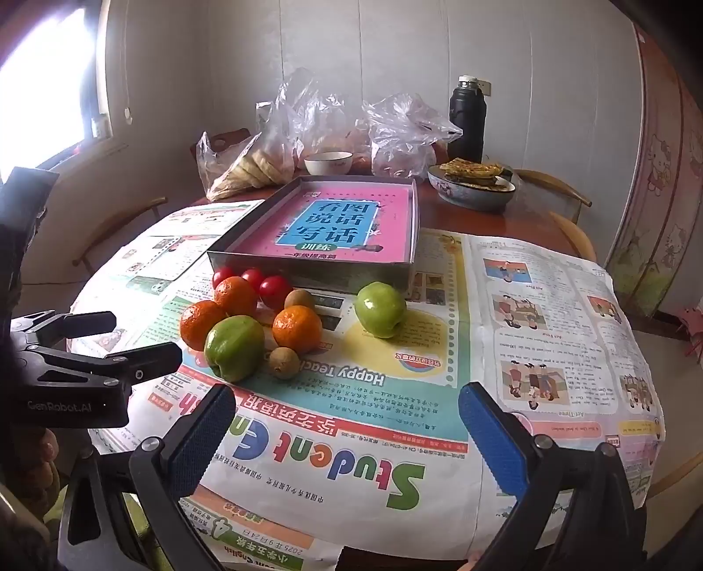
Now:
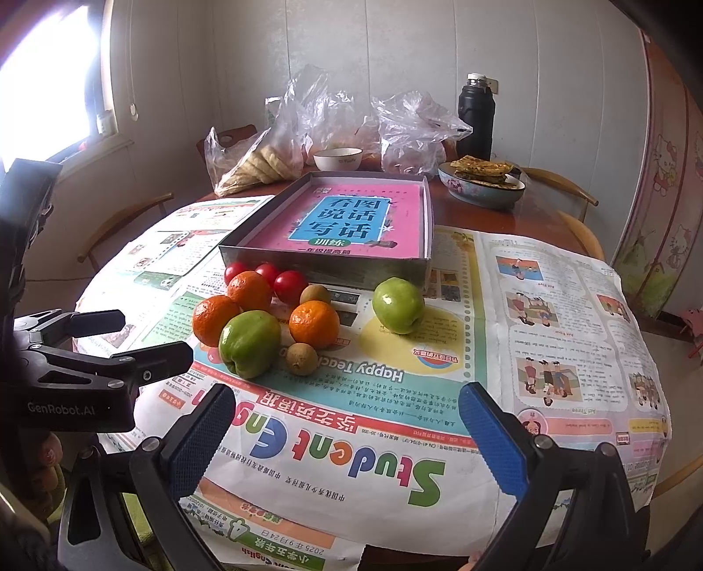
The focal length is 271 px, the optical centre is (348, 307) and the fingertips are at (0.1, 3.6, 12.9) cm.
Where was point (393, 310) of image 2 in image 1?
[374, 314]
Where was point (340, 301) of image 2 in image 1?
[324, 305]
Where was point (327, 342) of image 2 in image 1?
[310, 346]
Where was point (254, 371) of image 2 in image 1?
[238, 375]
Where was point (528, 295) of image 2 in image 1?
[515, 297]
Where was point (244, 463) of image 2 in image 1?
[227, 464]
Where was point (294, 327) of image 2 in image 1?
[277, 331]
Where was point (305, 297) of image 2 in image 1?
[288, 302]
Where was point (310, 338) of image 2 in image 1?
[293, 342]
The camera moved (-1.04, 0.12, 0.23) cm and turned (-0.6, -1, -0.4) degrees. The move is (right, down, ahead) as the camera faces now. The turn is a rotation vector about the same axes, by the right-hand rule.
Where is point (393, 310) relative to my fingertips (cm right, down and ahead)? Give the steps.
Same point in image 1: (374, 314)
Lens distortion: small
Without the rotation = (374, 314) rotated by (0.6, 1, 0.4) degrees = (379, 311)
Parallax in x = 379 − 393 = -14 px
Pixels from centre = 379 − 348 = 31 px
Depth = (focal length × move right − pixels from centre × move ahead) / parallax = (271 × (-1.04) − 31 × 0.23) / (-14) = (-281.84 − 7.13) / (-14) = -288.97 / (-14) = 20.6 cm
Right of the camera = (x − centre x) × depth / focal length = (393 − 348) × 20.6 / 271 = 3.4 cm
Down from the camera = (y − centre y) × depth / focal length = (310 − 307) × 20.6 / 271 = 0.2 cm
From the fingertips = (right, down, depth) − fingertips = (3.4, 0.2, 20.6) − (0.1, 3.6, 12.9) = (3.3, -3.4, 7.7) cm
Between the fingers? no
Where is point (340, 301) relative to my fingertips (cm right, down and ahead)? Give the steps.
Same point in image 1: (324, 305)
Lens distortion: small
Without the rotation = (324, 305) rotated by (0.6, 1, 0.4) degrees = (329, 302)
Parallax in x = 329 − 340 = -11 px
Pixels from centre = 329 − 348 = -19 px
Depth = (focal length × move right − pixels from centre × move ahead) / parallax = (271 × (-1.04) − (-19) × 0.23) / (-11) = (-281.84 − (-4.37)) / (-11) = -277.47 / (-11) = 25.2 cm
Right of the camera = (x − centre x) × depth / focal length = (340 − 348) × 25.2 / 271 = -0.7 cm
Down from the camera = (y − centre y) × depth / focal length = (301 − 307) × 25.2 / 271 = -0.6 cm
From the fingertips = (right, down, depth) − fingertips = (-0.7, -0.6, 25.2) − (0.1, 3.6, 12.9) = (-0.8, -4.2, 12.3) cm
Between the fingers? no
